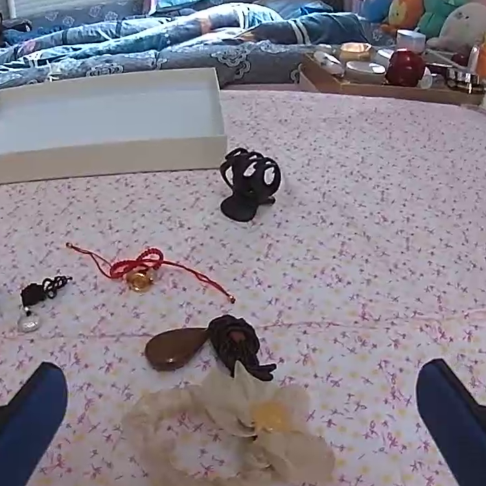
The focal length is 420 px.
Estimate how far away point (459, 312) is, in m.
0.25
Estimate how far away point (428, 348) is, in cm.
22.9
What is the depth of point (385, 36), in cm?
122.9
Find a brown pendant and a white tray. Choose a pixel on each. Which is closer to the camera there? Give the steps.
Brown pendant: pixel (171, 350), depth ≈ 22.3 cm
White tray: pixel (160, 121), depth ≈ 48.3 cm
Depths: 22.3 < 48.3
Closer to the camera: brown pendant
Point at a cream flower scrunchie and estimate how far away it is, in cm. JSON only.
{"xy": [263, 415], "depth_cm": 17.3}
